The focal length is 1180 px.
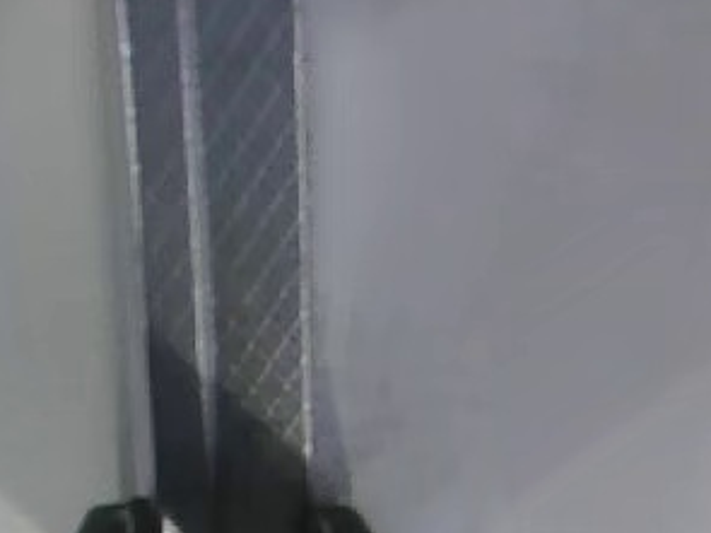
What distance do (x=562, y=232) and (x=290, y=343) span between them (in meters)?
0.029

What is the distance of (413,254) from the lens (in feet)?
0.389

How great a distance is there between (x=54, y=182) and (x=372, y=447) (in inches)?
1.68

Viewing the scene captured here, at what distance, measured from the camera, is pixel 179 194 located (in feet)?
0.362

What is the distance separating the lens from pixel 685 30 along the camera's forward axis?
0.118 m

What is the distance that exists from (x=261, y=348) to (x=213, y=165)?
0.019m

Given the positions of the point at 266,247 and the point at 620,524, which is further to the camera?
the point at 620,524

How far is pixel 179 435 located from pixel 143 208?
2.4 cm

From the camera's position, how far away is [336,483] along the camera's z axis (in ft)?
0.406

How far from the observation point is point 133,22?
105mm

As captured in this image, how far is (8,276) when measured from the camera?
0.112m

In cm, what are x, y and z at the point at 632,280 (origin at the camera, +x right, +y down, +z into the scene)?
(2.8, 0.2, 12.6)

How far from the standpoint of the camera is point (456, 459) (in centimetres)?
12.7

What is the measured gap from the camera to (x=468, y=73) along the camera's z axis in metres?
0.114

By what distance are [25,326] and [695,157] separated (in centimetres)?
6.8

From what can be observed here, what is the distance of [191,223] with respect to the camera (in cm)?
11.1

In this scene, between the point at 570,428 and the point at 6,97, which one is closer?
the point at 6,97

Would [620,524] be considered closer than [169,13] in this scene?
No

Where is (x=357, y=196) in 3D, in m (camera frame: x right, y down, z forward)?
(0.000, -0.007, 0.115)

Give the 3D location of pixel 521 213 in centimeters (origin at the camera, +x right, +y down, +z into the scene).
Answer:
(1.6, -0.5, 12.0)

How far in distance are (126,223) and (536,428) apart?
49mm
